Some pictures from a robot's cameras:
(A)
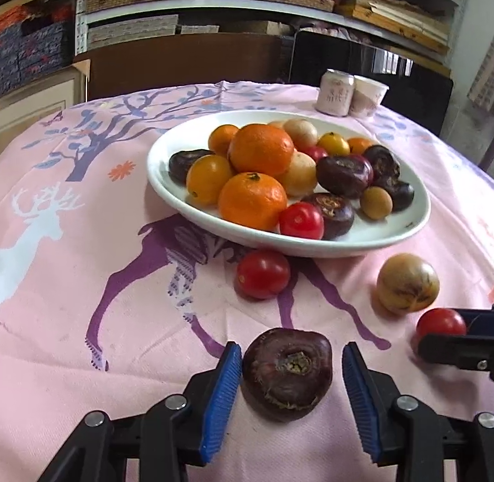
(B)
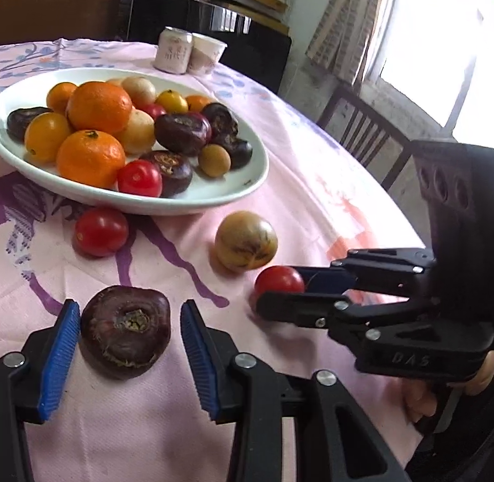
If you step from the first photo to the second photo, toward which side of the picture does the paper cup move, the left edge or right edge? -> Left edge
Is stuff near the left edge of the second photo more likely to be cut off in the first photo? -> No
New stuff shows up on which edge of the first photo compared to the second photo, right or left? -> Left
